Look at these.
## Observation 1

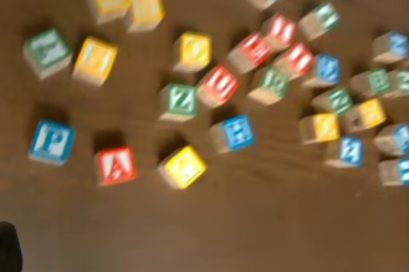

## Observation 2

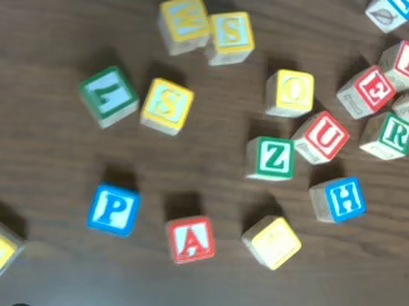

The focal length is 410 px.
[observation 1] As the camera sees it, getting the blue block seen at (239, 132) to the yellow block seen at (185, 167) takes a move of 0.052 meters left, 0.031 meters down and 0.031 meters back.
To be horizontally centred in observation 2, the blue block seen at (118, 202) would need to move right.
